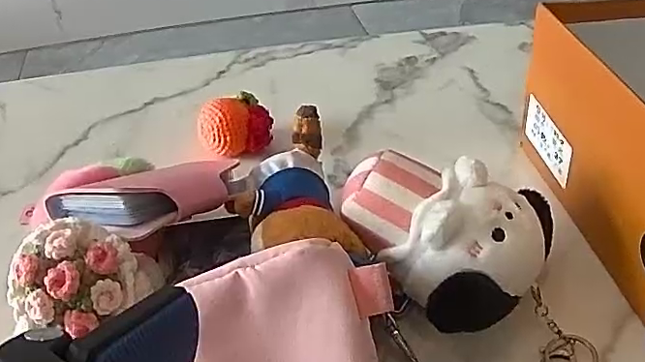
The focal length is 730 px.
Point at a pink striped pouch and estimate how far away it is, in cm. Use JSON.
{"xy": [383, 195], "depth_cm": 38.2}
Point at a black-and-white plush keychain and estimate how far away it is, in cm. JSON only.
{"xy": [482, 238], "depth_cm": 37.0}
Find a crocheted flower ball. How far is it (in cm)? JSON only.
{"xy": [71, 274], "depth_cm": 29.9}
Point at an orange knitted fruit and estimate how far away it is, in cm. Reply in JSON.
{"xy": [230, 120], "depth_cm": 50.4}
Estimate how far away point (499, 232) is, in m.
0.37
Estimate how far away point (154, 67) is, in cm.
63.3
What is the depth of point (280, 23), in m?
1.67
